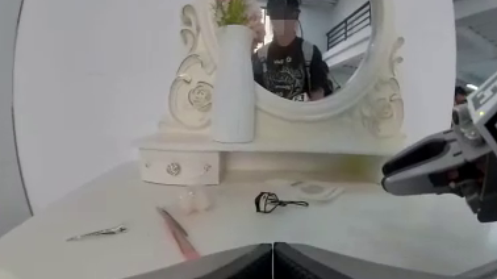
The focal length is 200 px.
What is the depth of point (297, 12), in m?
0.484
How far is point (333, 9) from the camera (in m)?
0.493
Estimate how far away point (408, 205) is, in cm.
35.2
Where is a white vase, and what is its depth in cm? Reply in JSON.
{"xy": [232, 115], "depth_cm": 38.4}
